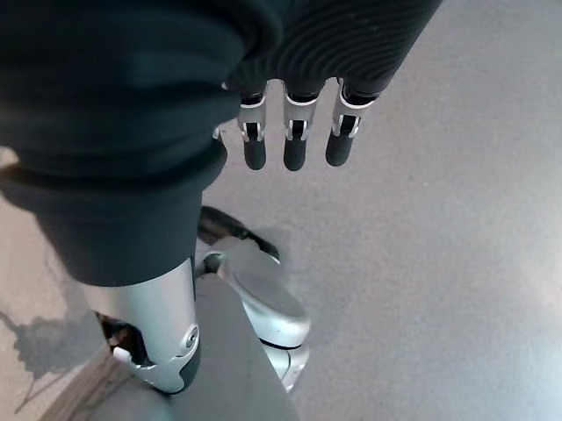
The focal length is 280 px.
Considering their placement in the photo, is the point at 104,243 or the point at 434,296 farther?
the point at 434,296

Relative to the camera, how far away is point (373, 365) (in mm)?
531

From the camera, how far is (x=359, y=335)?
539 millimetres

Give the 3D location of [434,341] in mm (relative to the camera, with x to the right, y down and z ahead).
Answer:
(323, 229, 538)

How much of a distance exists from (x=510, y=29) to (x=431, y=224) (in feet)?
1.712

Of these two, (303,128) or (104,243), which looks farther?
(303,128)

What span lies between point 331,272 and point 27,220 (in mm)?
623

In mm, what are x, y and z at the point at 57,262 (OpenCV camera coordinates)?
(-420, 79, 558)

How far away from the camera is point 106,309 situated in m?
0.081

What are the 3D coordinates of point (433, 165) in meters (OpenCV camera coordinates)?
(0.352, -0.123, 0.590)

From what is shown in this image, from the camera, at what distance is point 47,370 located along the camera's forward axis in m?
0.540

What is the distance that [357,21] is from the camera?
2.96 inches

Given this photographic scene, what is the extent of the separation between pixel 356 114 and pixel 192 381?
15.6 cm

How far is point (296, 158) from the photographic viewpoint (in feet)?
0.650

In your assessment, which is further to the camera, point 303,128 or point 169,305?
point 303,128

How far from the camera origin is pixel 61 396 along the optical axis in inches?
5.25

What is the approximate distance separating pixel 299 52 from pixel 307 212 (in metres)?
0.490

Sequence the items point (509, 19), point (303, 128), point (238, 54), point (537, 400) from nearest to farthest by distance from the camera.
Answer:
1. point (238, 54)
2. point (303, 128)
3. point (537, 400)
4. point (509, 19)

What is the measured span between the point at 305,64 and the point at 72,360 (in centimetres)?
67.7

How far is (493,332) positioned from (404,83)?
54.5 cm

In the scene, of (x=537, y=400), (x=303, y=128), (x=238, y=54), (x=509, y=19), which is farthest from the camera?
(x=509, y=19)

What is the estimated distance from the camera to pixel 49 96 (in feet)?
0.150

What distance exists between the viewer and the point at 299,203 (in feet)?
1.879
